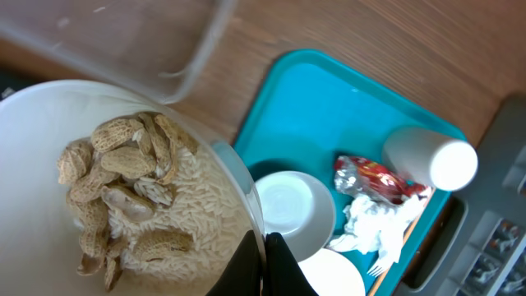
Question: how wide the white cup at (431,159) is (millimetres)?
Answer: Roughly 60 mm.

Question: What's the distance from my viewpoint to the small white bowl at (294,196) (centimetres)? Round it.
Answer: Roughly 35 cm.

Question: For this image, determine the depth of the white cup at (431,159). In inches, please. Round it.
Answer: Roughly 11 in.

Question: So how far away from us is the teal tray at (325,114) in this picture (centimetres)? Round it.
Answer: Roughly 34 cm.

